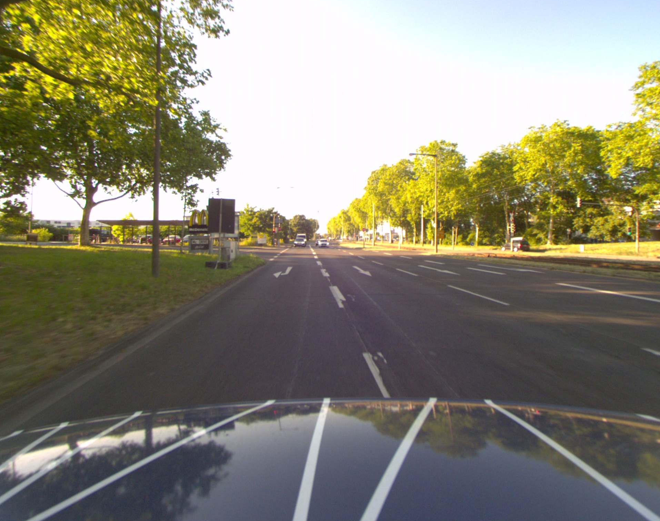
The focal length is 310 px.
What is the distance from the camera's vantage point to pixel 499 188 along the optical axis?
5495 cm

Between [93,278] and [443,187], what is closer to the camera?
[93,278]

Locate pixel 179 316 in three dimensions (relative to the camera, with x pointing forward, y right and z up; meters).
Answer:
(6.65, -3.18, -1.16)

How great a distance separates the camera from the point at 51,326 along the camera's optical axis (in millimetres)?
5215

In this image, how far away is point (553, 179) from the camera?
49.3m

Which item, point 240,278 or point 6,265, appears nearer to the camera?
point 6,265

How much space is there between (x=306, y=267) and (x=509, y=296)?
445 inches

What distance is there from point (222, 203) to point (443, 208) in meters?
48.6

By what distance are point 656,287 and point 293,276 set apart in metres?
13.2

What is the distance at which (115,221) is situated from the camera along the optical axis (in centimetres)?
4270

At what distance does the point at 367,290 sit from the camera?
34.5 ft

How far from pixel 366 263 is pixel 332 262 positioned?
249 centimetres

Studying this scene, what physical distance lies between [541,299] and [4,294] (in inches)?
512

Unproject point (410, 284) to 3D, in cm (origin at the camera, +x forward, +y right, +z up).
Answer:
(1179, 298, -87)

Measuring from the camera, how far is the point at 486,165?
56127 millimetres

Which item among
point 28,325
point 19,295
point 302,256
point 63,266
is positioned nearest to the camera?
point 28,325

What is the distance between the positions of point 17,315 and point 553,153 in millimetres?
58906

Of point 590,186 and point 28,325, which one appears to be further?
point 590,186

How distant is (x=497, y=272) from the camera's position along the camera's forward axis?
16090 millimetres

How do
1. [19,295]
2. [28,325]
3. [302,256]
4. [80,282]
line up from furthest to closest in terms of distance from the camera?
[302,256] → [80,282] → [19,295] → [28,325]

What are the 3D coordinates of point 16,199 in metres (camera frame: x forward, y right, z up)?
(19.48, -19.93, 3.87)

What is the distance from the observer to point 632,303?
8.38 metres

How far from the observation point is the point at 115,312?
20.9 ft
